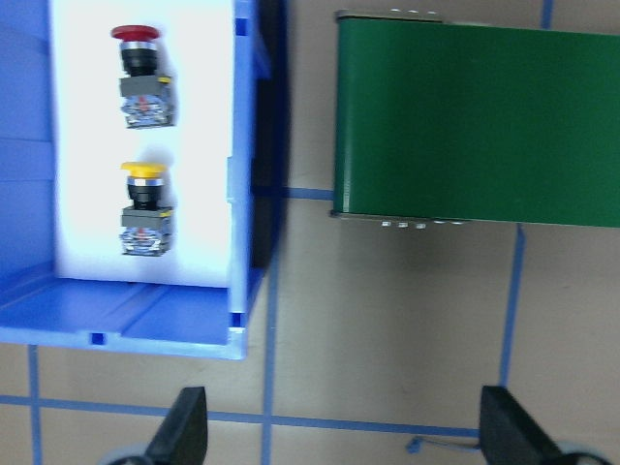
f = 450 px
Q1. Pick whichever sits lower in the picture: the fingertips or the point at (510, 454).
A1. the point at (510, 454)

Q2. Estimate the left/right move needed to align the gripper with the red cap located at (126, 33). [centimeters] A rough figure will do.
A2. left by 16 centimeters

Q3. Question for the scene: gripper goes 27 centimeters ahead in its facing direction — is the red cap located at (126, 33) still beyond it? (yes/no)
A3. no

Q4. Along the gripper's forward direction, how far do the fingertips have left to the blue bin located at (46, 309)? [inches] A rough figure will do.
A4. 7 inches

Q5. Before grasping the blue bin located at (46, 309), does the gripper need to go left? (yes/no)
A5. yes

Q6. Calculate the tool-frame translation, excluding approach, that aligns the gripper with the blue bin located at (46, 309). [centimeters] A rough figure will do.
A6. left by 22 centimeters, down by 2 centimeters

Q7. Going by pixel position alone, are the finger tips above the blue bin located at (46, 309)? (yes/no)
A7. no

